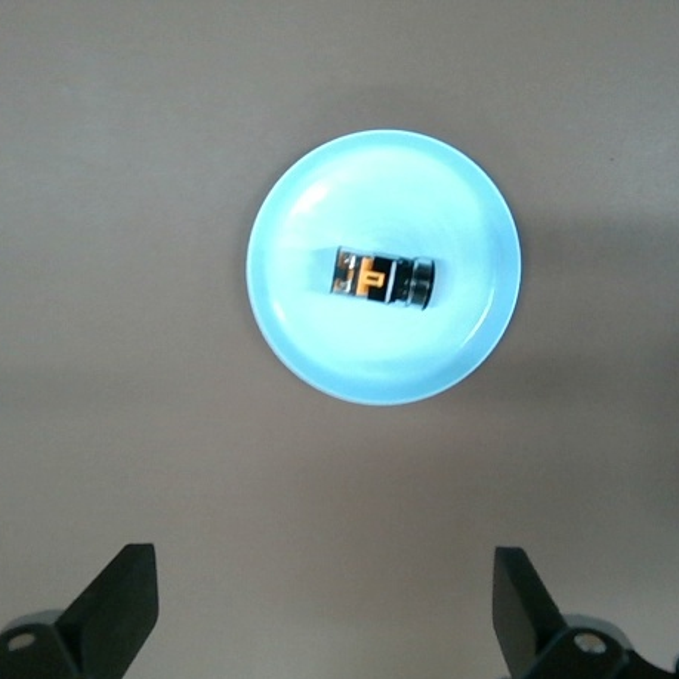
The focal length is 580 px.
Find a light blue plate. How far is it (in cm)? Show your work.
Location: (397, 193)
Edges: (383, 130), (383, 404)
Apparent size = 404 − 130 = 274 px
Physical size ≈ 18.8 cm
Distance from the camera = focal length × physical size ÷ apparent size = 580 × 18.8 ÷ 274 = 39.8 cm
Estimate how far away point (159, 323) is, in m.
0.42
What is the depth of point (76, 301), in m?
0.42
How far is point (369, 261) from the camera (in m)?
0.37
